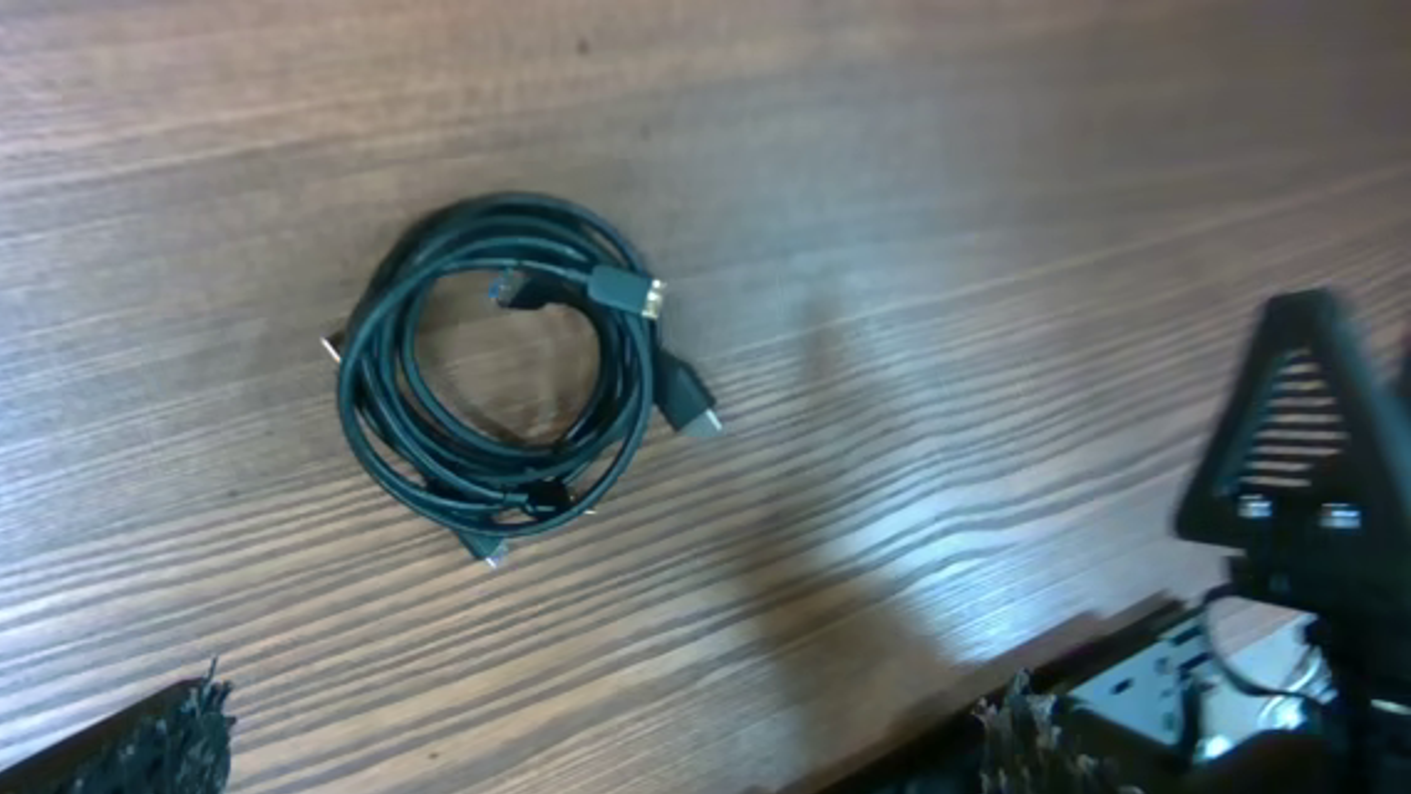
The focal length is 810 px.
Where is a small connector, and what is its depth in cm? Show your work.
Location: (621, 289)
Opposite edges: (587, 281), (662, 300)
Size in pixels = √((662 − 587)² + (300 − 281)²) = 77 px
Actual size ≈ 2.6 cm
Depth = focal length × actual size ÷ size in pixels = 810 × 2.6 ÷ 77 = 27.4 cm
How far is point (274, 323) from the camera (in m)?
0.298
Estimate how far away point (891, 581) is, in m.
0.418
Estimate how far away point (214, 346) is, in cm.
29.2
